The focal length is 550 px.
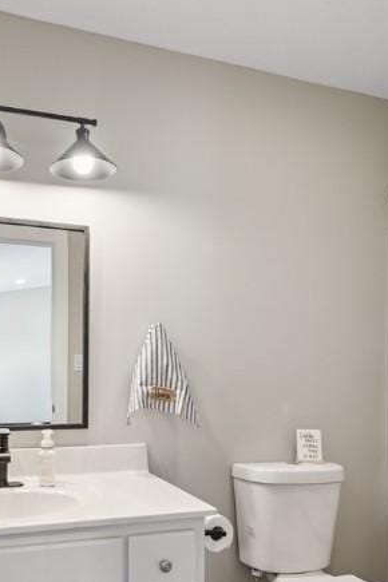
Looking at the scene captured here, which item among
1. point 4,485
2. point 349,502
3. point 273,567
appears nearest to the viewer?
point 4,485

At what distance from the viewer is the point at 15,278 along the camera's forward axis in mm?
1909

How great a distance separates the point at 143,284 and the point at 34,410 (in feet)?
2.06

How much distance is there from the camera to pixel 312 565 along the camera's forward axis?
205cm

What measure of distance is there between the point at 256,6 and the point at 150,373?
4.31ft

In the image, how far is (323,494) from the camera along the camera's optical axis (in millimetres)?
2106

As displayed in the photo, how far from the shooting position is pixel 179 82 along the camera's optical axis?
2303 mm

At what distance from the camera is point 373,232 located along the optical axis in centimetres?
266

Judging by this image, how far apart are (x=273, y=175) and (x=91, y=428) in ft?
4.23

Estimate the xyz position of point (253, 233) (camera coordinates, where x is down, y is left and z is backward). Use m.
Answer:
(-0.22, -0.24, -2.36)

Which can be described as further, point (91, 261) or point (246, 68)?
point (246, 68)

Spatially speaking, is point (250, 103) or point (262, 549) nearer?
point (262, 549)

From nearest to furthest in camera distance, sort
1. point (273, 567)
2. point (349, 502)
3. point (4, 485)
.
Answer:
point (4, 485) < point (273, 567) < point (349, 502)

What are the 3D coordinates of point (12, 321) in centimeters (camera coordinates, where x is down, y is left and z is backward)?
(11, 63, -188)

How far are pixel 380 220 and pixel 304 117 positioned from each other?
0.58m

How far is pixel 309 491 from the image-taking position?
2.08m

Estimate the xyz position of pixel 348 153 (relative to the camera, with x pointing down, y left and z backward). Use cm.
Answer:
(-59, -67, -264)

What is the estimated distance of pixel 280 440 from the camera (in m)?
2.29

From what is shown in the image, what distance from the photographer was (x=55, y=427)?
1.88 metres

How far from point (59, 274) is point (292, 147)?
45.7 inches

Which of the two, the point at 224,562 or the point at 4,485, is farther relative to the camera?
the point at 224,562

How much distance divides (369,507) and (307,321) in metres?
0.89

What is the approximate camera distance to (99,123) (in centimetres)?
213
